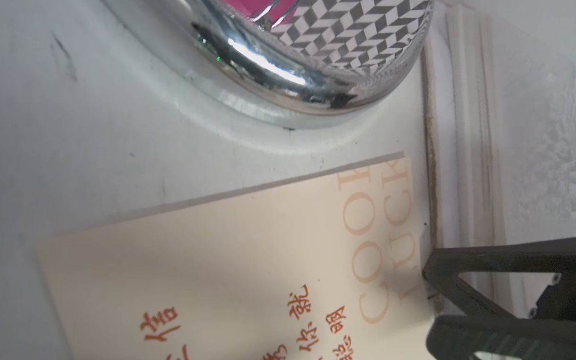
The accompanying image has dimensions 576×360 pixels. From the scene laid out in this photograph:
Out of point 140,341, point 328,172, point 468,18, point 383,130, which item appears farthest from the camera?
point 468,18

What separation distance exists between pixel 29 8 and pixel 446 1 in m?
0.23

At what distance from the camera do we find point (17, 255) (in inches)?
2.77

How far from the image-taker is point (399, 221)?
0.16 m

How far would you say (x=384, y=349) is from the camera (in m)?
0.15

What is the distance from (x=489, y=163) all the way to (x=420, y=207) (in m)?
0.08

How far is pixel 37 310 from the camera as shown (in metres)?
0.07

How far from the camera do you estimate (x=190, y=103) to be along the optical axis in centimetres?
10.2

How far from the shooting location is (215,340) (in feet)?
0.32

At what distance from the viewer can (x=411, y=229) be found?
0.17 m

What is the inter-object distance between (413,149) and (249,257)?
4.59 inches

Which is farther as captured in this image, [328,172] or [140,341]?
[328,172]

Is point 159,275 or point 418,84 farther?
point 418,84

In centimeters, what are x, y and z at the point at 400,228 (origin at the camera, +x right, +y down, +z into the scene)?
(5.7, 2.4, 16.3)

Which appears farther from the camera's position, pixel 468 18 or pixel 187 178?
pixel 468 18

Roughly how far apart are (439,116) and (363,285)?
112mm

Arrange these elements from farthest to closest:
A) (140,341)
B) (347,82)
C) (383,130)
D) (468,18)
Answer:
(468,18) → (383,130) → (347,82) → (140,341)

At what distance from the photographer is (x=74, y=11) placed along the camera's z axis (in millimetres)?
85

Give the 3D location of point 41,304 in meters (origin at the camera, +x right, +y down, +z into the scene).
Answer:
(-0.062, 0.029, 0.072)

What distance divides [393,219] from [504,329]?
6.2 centimetres

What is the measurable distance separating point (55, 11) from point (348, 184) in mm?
114

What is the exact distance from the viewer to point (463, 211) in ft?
0.65

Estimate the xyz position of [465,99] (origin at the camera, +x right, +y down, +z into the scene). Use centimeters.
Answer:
(11.3, -4.7, 21.6)
